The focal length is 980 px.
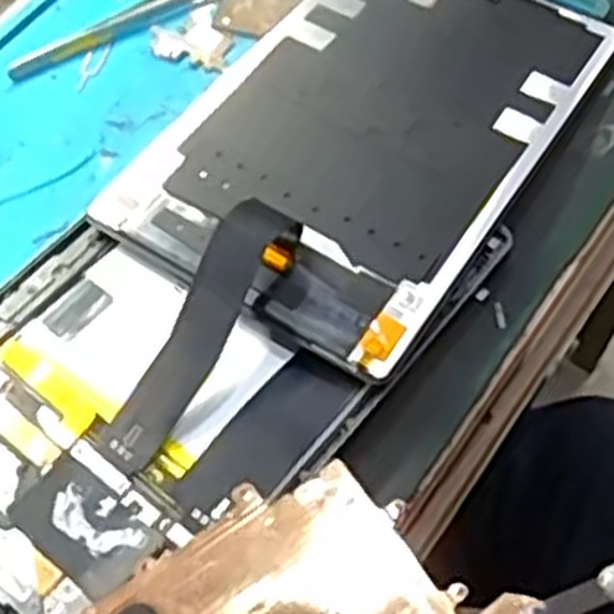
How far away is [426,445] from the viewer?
1.045ft

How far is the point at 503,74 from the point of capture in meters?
0.390

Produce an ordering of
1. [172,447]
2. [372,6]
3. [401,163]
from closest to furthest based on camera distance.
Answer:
[172,447], [401,163], [372,6]

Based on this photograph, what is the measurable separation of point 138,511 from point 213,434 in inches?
1.33

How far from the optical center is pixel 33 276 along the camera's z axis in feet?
1.128

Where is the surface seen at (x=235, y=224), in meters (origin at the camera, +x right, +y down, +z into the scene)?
(-0.024, -0.028, 0.335)

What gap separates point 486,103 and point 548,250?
0.066 metres

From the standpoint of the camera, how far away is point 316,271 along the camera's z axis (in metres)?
0.337

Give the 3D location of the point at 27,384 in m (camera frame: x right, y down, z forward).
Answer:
(-0.092, 0.025, 0.322)

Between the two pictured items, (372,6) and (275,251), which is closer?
(275,251)

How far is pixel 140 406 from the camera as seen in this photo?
0.317 metres

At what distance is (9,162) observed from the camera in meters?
0.380

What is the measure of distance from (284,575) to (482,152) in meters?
0.192

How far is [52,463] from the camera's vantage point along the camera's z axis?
0.309 m

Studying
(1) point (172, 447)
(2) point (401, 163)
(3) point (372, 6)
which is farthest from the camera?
(3) point (372, 6)

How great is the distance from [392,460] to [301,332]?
50 millimetres

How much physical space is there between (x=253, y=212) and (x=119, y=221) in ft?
0.160

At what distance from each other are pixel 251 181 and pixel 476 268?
87mm

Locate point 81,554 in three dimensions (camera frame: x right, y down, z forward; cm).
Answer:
(-6.7, 7.3, 29.4)

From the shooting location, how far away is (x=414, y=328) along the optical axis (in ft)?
1.067

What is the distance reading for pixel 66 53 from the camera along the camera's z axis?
0.406 metres

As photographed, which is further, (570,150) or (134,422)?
(570,150)

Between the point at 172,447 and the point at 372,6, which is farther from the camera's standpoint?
the point at 372,6
